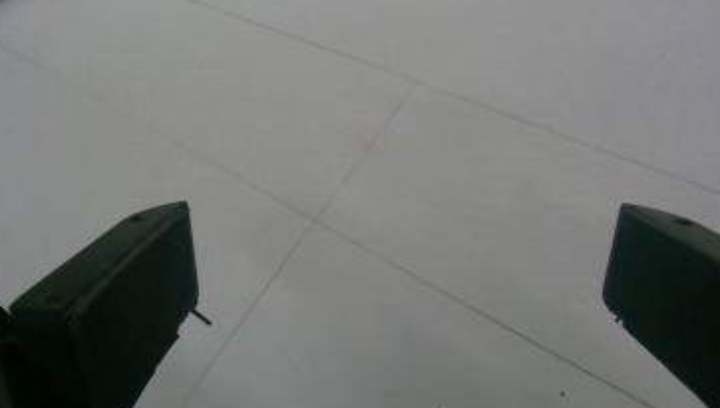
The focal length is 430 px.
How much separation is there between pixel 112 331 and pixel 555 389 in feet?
0.486

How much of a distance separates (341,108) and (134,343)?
0.176 m

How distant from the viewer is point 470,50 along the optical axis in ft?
0.765

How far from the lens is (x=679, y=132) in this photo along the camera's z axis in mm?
193

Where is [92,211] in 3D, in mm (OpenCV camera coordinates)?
(-137, 4, 220)

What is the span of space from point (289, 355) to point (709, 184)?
0.188 meters

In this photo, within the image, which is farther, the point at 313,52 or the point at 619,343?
the point at 313,52

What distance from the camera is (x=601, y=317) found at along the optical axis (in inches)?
6.44

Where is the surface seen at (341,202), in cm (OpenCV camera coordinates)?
(-0.9, -0.1, 20.3)

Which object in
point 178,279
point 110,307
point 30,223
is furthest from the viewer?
point 30,223

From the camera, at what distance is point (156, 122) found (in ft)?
0.796

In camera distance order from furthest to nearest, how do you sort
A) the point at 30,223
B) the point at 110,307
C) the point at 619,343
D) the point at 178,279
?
1. the point at 30,223
2. the point at 619,343
3. the point at 178,279
4. the point at 110,307

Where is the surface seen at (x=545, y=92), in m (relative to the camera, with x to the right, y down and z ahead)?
(0.092, -0.055, 0.214)

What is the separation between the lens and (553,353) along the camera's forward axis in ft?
0.527

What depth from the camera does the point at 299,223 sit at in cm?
20.0

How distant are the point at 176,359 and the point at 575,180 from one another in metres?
0.188

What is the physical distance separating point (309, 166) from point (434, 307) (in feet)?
0.297

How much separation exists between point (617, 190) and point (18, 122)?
32.9 cm

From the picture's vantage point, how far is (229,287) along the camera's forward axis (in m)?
0.191

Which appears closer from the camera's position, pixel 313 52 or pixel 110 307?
pixel 110 307

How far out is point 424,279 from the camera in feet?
0.592

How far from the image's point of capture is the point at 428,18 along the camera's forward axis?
24.9 centimetres
